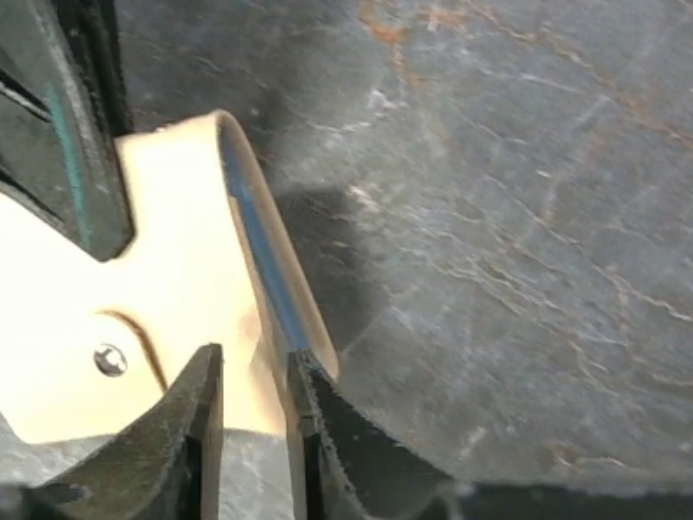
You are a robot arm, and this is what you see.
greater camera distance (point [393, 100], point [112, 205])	Point [393, 100]
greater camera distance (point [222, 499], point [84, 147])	Point [222, 499]
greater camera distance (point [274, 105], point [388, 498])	Point [274, 105]
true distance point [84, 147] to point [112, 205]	0.015 m
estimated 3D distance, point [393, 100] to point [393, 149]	0.014 m
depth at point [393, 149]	0.201 m
